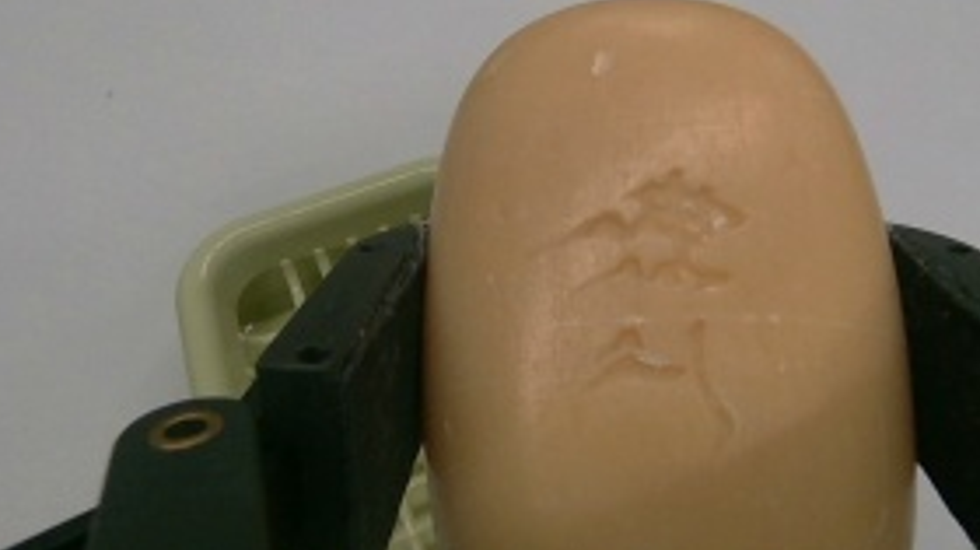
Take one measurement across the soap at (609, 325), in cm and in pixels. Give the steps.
Actual size ~ 5.1 cm
Edge pixels: (428, 325), (901, 325)
Size in pixels = 901 - 428 = 473 px
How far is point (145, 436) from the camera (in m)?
0.064
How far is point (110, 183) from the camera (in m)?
0.226
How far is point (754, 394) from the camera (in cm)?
7.2
